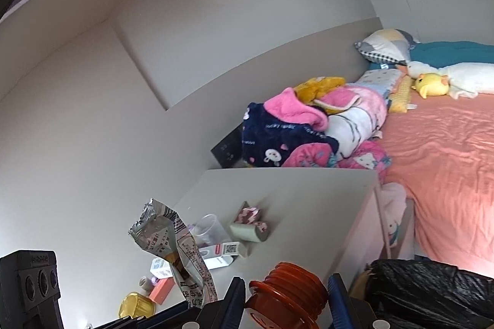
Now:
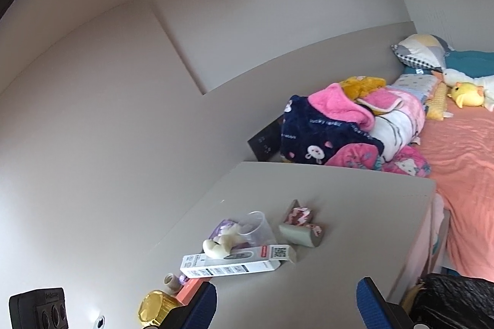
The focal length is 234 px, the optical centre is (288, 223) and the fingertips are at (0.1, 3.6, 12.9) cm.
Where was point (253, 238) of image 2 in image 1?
[209, 238]
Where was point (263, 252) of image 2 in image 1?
[217, 250]
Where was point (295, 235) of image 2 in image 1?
[243, 232]
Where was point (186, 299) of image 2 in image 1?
[159, 298]
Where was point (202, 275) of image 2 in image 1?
[169, 274]
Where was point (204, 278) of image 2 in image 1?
[171, 277]
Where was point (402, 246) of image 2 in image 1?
[339, 234]
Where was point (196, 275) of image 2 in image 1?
[164, 275]
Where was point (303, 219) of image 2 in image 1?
[252, 217]
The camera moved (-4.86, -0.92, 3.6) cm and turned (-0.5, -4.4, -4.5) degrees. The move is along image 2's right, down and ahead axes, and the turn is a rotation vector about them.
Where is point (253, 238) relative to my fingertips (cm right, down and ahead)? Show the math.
Same point in image 1: (209, 238)
Lens distortion: too large to triangulate
Estimated depth ≈ 30.5 cm
Right of the camera ≈ -4.5 cm
Down from the camera ≈ 2.1 cm
From the fingertips = (right, down, depth) - fingertips = (-4.5, 2.1, 30.5) - (0.1, 3.6, 12.9) = (-4.6, -1.5, 17.6) cm
Between the fingers? no
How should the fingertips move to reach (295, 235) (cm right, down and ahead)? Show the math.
Same point in image 1: (243, 232)
Lens distortion: small
Without the rotation = (243, 232) rotated by (0.5, 4.4, 4.5) degrees = (261, 227)
Disparity in x = 261 - 295 = -34 px
Pixels from centre = 261 - 288 = -27 px
Depth = (focal length * move right - pixels from centre * move ahead) / disparity = (234 * (-4.86) - (-27) * 3.6) / (-34) = (-1137.24 - (-97.2)) / (-34) = -1040.04 / (-34) = 30.6 cm
Right of the camera = (x - centre x) * depth / focal length = (295 - 288) * 30.6 / 234 = 0.9 cm
Down from the camera = (y - centre y) * depth / focal length = (235 - 223) * 30.6 / 234 = 1.6 cm
From the fingertips = (right, down, depth) - fingertips = (0.9, 1.6, 30.6) - (0.1, 3.6, 12.9) = (0.8, -2.0, 17.7) cm
Between the fingers? no
